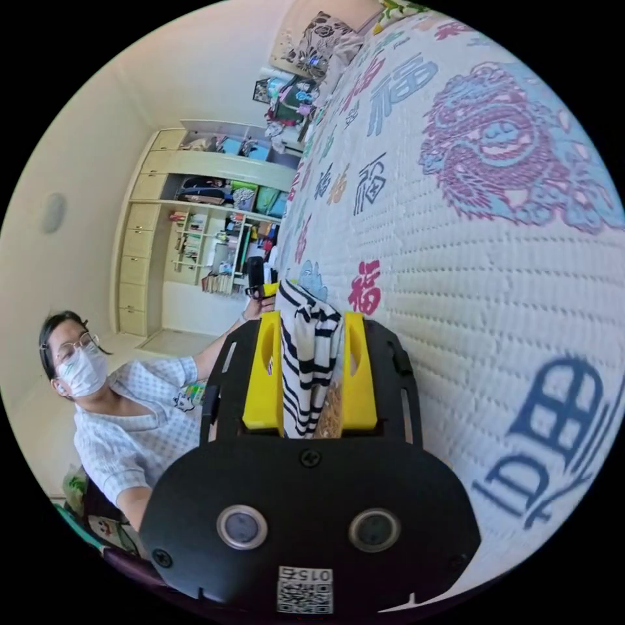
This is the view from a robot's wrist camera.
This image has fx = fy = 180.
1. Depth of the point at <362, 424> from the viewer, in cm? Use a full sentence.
The point at <362, 424> lies at roughly 5.9 centimeters from the camera.
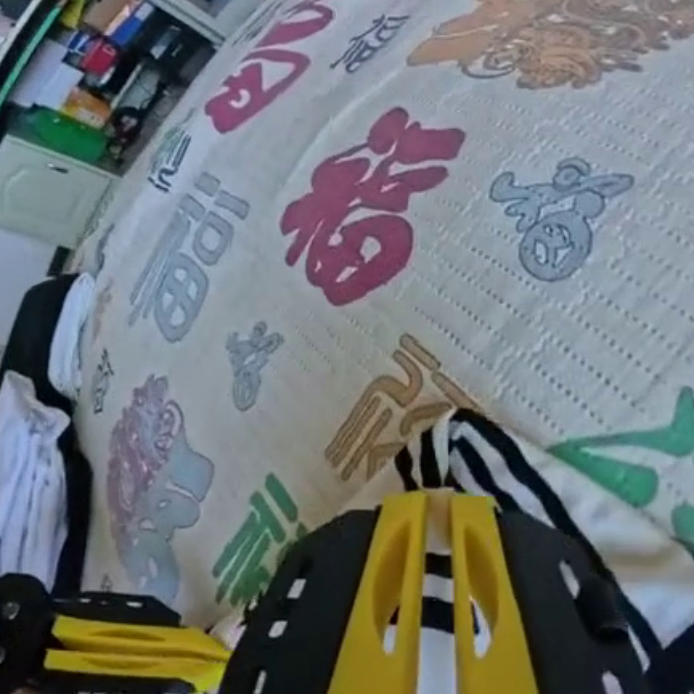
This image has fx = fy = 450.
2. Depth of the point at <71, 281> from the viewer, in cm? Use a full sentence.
The point at <71, 281> lies at roughly 58.2 centimeters from the camera.
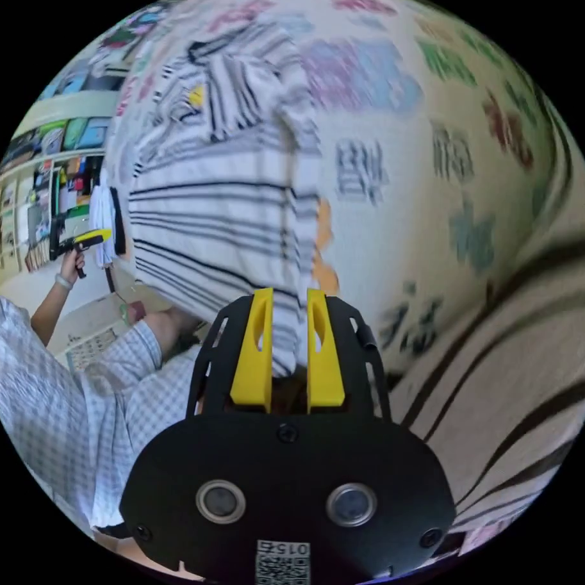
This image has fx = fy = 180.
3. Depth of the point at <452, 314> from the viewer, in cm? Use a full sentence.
The point at <452, 314> lies at roughly 20.9 centimeters from the camera.
